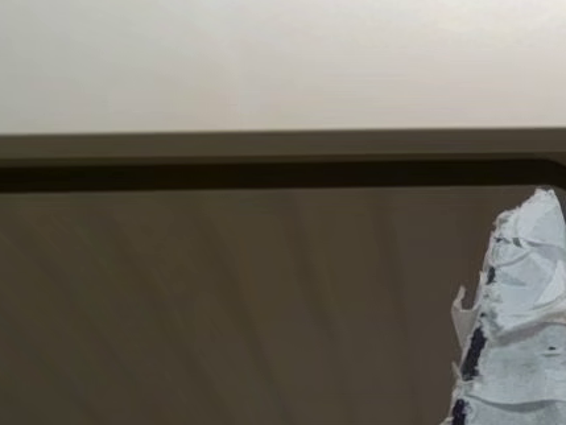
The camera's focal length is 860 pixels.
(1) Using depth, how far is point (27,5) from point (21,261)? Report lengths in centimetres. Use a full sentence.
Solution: The straight-line distance between point (27,5) and point (21,261) is 12.6cm.
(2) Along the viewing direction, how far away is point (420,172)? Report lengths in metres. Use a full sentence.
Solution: From where the picture was taken, point (420,172) is about 0.392m away.
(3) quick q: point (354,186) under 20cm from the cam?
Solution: No.
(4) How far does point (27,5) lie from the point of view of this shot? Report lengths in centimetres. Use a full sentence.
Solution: The distance between the lens and point (27,5) is 46.7cm.
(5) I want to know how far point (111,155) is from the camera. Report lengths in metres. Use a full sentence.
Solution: The distance from the camera to point (111,155) is 0.409m.
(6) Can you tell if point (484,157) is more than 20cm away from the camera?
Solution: Yes.
